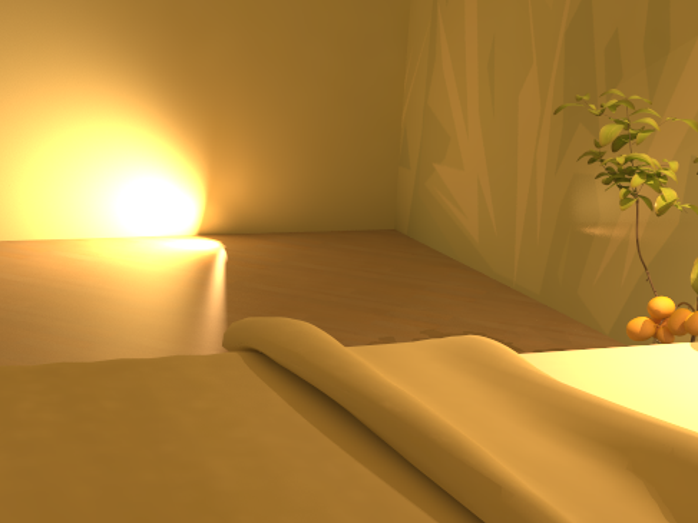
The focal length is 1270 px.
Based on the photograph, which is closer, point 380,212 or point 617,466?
point 617,466

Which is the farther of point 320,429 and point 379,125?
point 379,125

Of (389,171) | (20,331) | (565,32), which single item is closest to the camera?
(20,331)

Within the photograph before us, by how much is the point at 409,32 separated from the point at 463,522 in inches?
154

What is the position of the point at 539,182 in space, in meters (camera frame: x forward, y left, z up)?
(4.42, -0.65, 0.27)

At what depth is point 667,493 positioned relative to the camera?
1.72 meters

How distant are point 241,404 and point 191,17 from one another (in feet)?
10.5

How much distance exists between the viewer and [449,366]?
2.27 meters

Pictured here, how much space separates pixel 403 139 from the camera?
17.7 ft

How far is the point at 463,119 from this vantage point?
4912mm

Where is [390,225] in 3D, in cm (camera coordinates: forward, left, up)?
(551, -18, 15)

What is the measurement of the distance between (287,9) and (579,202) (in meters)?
1.57

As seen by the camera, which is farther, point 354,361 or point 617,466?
point 354,361

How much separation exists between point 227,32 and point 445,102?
90 cm

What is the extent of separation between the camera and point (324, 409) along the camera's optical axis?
202cm

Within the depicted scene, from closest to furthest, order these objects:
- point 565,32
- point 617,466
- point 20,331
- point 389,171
point 617,466 → point 20,331 → point 565,32 → point 389,171

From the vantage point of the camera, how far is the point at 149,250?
4865 millimetres

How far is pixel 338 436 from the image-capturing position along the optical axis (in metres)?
1.90

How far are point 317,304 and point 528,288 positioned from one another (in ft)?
2.57

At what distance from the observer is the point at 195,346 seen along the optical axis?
3703 mm

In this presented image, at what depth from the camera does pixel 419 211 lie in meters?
5.29

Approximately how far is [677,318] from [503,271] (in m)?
1.76

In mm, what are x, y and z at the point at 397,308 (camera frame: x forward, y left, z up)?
(4248, -160, -158)
